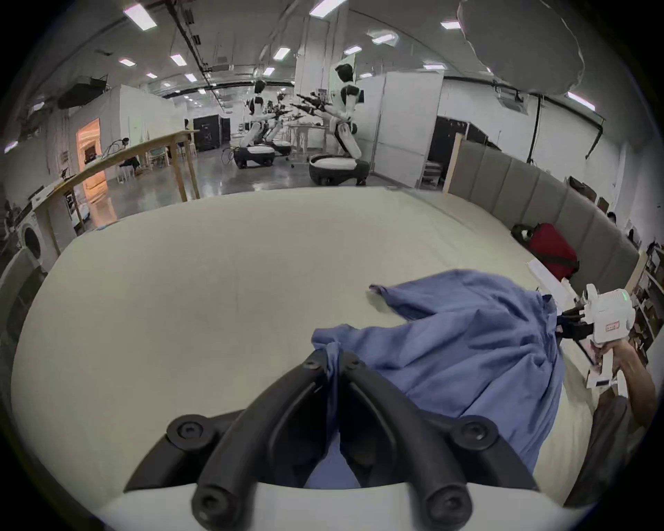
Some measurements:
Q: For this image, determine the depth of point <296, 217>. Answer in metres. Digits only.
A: 0.494
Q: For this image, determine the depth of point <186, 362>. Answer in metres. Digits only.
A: 0.174
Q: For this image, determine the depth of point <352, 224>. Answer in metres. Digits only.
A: 0.488
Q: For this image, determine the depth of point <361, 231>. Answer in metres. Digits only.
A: 0.465
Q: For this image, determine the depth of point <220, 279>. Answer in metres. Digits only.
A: 0.291
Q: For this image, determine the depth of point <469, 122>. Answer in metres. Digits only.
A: 2.430
